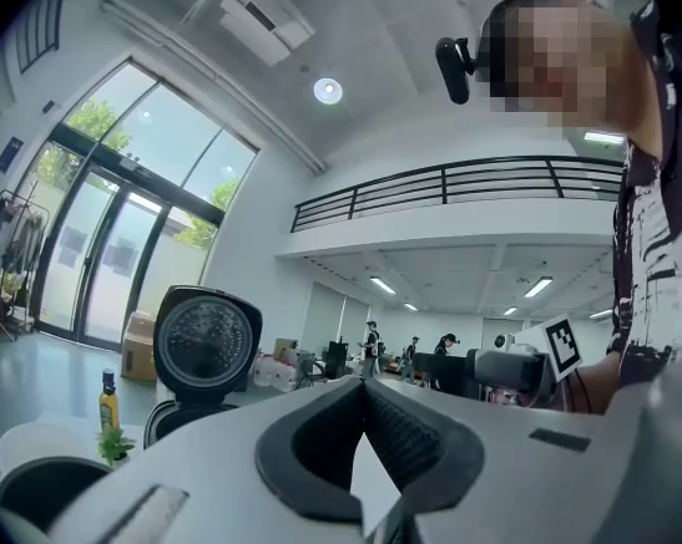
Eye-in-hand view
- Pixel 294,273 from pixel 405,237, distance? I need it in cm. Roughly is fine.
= 282
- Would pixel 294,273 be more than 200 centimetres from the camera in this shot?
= Yes
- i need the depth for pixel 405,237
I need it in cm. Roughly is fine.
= 232
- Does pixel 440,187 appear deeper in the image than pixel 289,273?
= No
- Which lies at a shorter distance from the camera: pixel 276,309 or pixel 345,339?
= pixel 276,309
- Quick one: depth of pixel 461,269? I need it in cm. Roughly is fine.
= 318
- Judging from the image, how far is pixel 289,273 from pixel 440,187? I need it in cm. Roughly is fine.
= 341
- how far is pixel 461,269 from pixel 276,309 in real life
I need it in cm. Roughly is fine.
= 386
